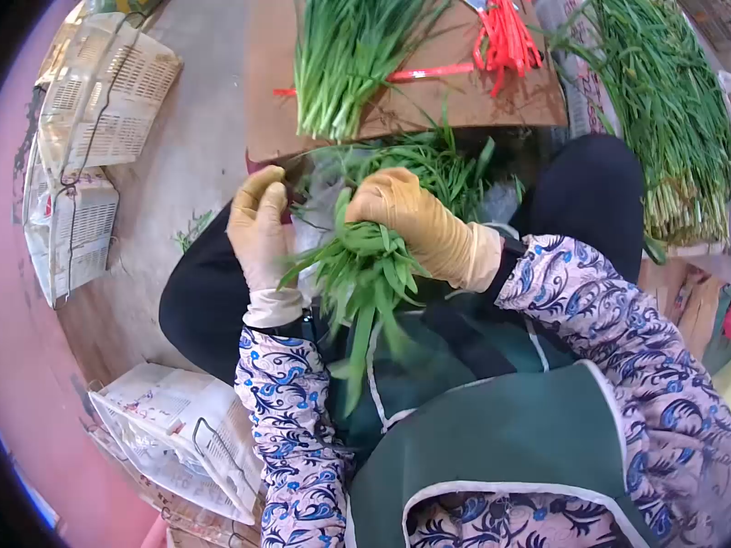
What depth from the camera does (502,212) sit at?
50.3 cm

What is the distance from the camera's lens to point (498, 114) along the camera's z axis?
38.0cm

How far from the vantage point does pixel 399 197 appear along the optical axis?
0.738 feet

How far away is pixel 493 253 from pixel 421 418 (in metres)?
0.15

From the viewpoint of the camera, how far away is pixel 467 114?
386mm

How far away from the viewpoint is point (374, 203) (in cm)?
22.3

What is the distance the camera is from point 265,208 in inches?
10.14

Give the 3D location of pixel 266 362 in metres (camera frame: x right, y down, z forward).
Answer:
(-0.096, 0.085, 0.252)

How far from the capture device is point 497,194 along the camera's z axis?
53.0 cm

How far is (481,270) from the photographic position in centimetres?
23.6

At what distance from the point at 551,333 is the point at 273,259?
0.992 ft

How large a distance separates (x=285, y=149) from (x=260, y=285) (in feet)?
0.95

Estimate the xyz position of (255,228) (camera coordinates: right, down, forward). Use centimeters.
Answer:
(-10.5, -4.2, 25.2)

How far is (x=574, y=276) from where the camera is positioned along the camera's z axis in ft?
0.66

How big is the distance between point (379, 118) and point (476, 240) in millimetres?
289

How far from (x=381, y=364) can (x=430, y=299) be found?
0.14 meters

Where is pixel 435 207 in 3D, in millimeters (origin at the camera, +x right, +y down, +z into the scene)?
(58, -57, 231)
